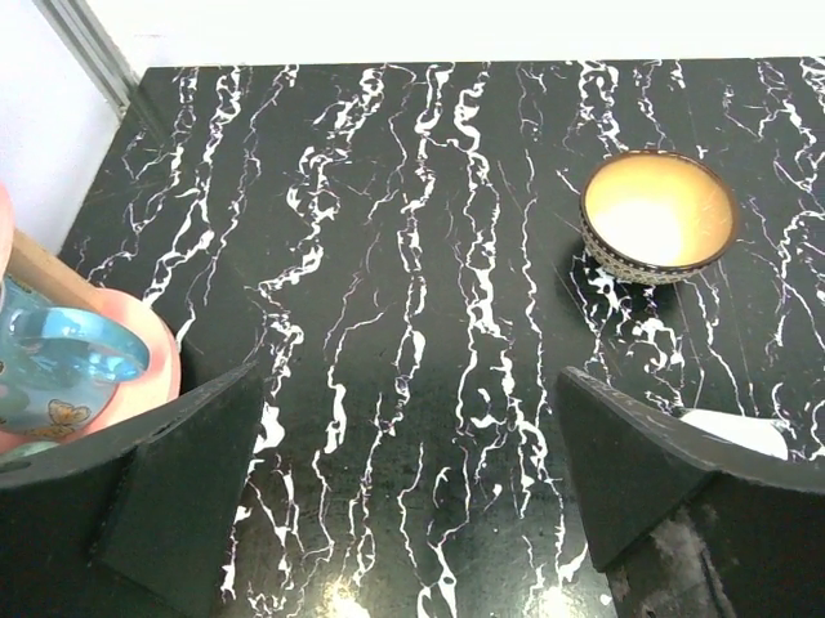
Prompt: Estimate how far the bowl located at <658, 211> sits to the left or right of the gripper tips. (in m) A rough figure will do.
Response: Looks like 0.20 meters to the right.

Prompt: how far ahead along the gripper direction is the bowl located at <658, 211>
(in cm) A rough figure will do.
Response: 24 centimeters ahead.

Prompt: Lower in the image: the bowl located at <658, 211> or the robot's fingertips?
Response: The robot's fingertips are lower in the image.

